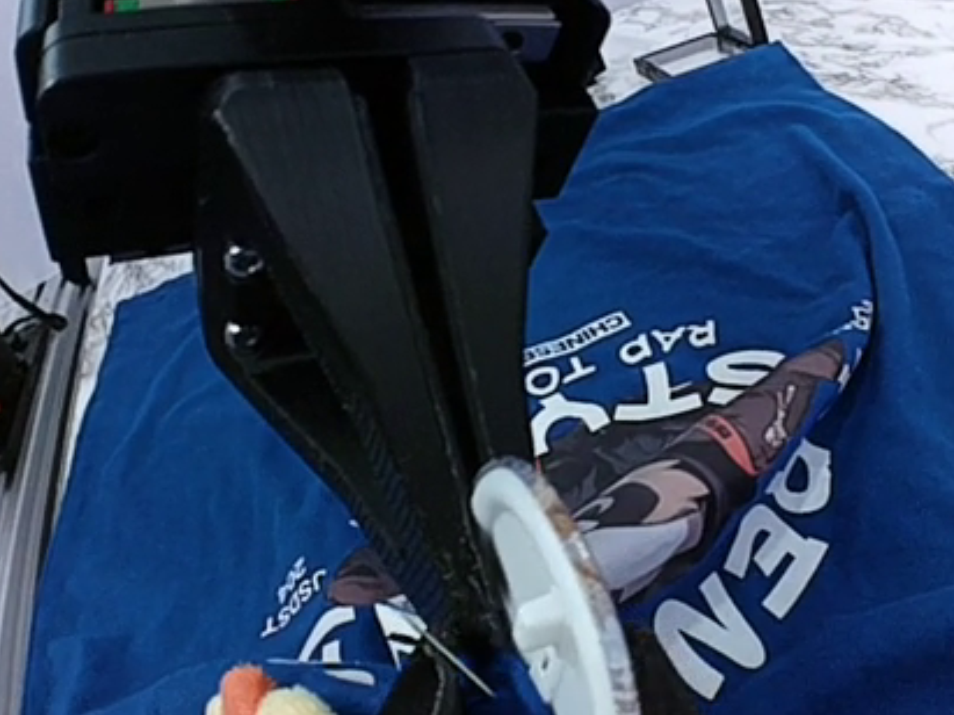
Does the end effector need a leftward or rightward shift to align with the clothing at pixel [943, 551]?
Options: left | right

right

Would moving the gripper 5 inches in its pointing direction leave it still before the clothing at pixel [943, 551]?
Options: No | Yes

No

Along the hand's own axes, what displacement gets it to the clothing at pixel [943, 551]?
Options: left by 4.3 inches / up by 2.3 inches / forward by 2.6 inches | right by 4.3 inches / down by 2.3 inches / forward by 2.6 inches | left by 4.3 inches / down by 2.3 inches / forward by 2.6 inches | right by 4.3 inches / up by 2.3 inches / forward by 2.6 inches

right by 4.3 inches / down by 2.3 inches / forward by 2.6 inches

